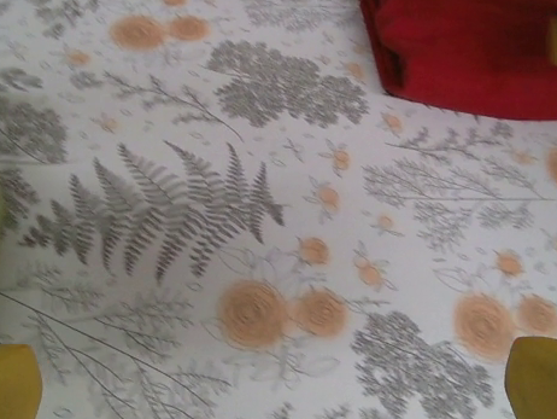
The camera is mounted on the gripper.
- How far into the scene is point 146,230, counting from the camera (cm)? No need to be exact. Just the number.
= 28
- Is the t-shirt at 476,45 less than 20 cm from the camera? Reply YES or NO.
= NO
- How far does the t-shirt at 476,45 sit from point 396,335 (cm)? No need to be exact. Just the number.
= 25
- Estimate the distance that separates point 312,207 and point 291,393. (in cm) No need to be exact. Just the number.
= 12
